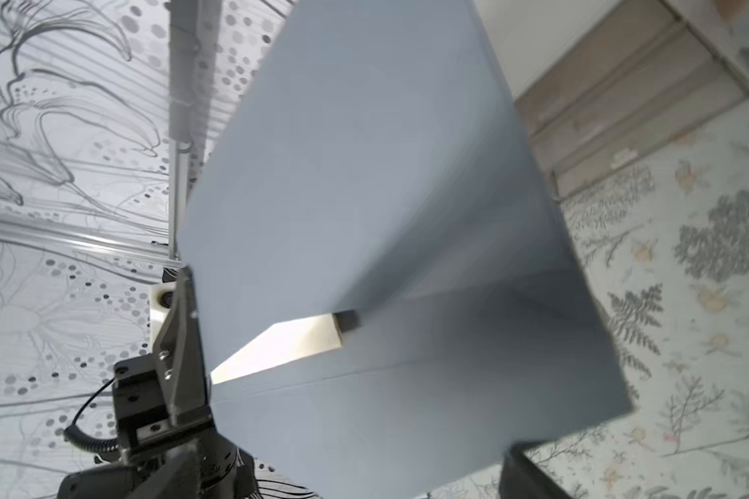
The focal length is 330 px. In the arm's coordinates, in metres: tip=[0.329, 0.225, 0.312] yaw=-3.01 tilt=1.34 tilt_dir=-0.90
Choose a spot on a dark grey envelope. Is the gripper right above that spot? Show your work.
Dark grey envelope: pixel (371, 202)
Going straight down, the gripper lands at: (437, 474)
Offset right in the image ≈ 0.029 m (as if seen from straight overhead; perspective puts the point's pixel left of the landing spot)
Offset up in the image ≈ 0.069 m
Image right, in the arm's axes = (cos(yaw), sin(yaw)) = (cos(-3.01), sin(-3.01)) = (-0.991, -0.131)
Image up, in the arm's axes = (-sin(yaw), cos(yaw)) = (0.131, -0.991)
Move = offset right × image right + offset up × image up = 0.029 × (-0.991, -0.131) + 0.069 × (0.131, -0.991) = (-0.020, -0.072) m
New position = tip + move = (0.329, 0.225) + (-0.020, -0.072) = (0.309, 0.153) m
Length of the move = √((-0.020)² + (-0.072)²) = 0.075 m
Lined up (within 0.02 m)? 0.075 ≥ 0.02, so no
